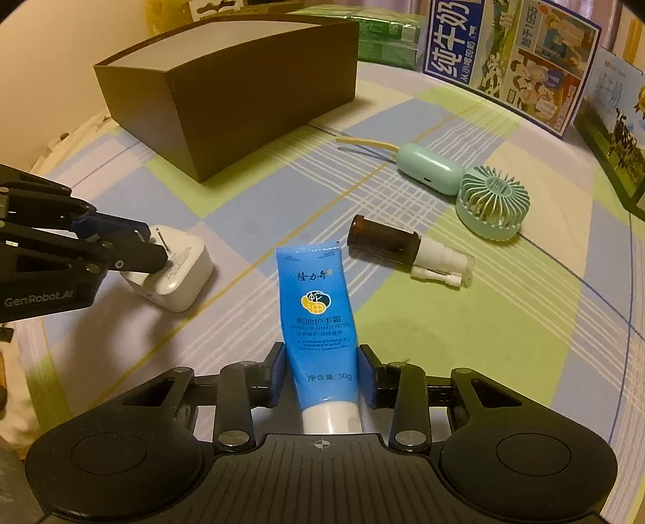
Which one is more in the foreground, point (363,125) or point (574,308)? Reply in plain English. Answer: It looks like point (574,308) is nearer.
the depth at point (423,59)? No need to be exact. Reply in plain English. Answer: It's 42 cm away.
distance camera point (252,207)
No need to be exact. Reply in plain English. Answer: The camera is 24 cm from point (252,207).
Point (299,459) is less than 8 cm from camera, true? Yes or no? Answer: yes
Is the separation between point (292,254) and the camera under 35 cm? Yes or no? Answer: yes
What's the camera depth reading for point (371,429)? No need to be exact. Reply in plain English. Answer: It's roughly 14 cm from the lens.
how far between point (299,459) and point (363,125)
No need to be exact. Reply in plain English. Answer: Close to 35 cm.
